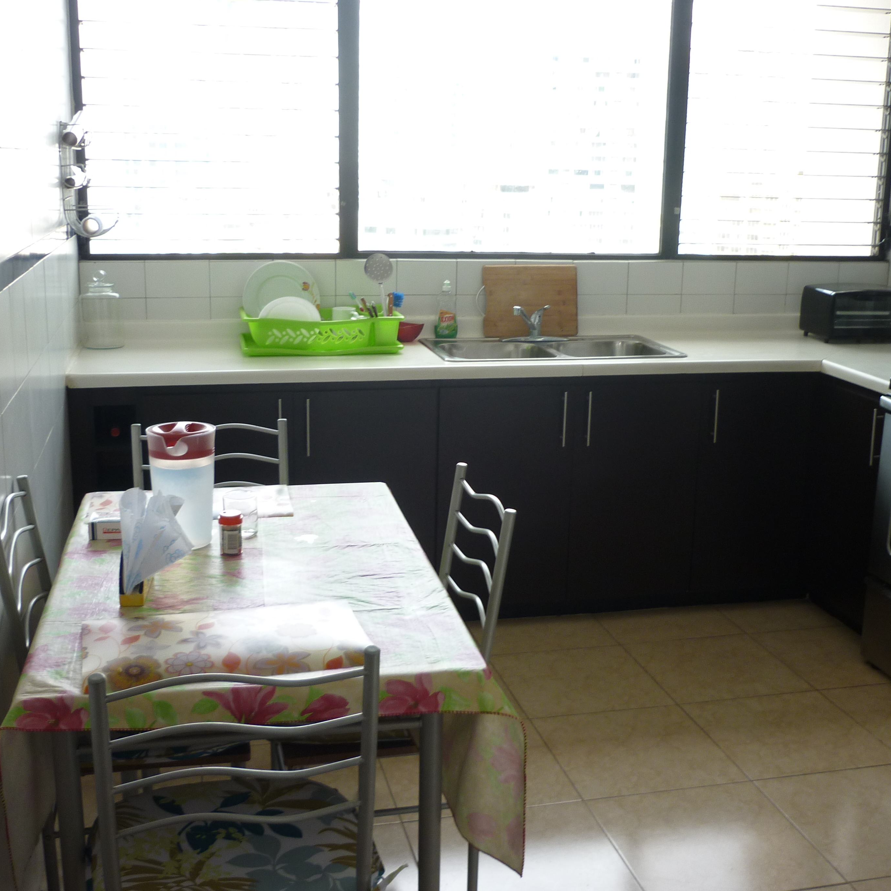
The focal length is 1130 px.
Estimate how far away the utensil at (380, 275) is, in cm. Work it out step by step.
Edge pixels: (365, 260), (391, 312)
Physical size ~ 19.4 cm
Apparent size = sqrt((391 - 365)**2 + (312 - 260)**2) = 58 px
Distance from the camera = focal length * physical size / apparent size = 1130 * 19.4 / 58 = 378.0 cm
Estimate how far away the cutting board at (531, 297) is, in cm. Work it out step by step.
Edge pixels: (486, 300), (577, 300)
Physical size ~ 33.1 cm
Apparent size = 577 - 486 = 91 px
Distance from the camera = focal length * physical size / apparent size = 1130 * 33.1 / 91 = 411.0 cm
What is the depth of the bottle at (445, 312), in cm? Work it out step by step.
Edge pixels: (446, 280), (445, 338)
Physical size ~ 20.9 cm
Apparent size = sqrt((446 - 445)**2 + (338 - 280)**2) = 58 px
Distance from the camera = focal length * physical size / apparent size = 1130 * 20.9 / 58 = 407.2 cm
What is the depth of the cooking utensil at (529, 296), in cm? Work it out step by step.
Edge pixels: (486, 300), (577, 300)
Physical size ~ 33.2 cm
Apparent size = 577 - 486 = 91 px
Distance from the camera = focal length * physical size / apparent size = 1130 * 33.2 / 91 = 412.3 cm
